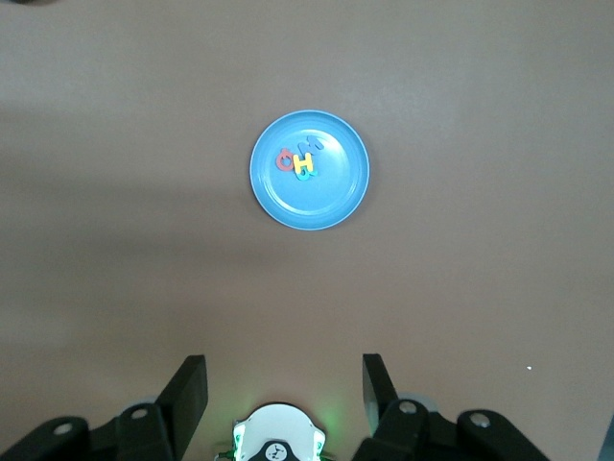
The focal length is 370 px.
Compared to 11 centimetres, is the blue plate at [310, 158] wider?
yes

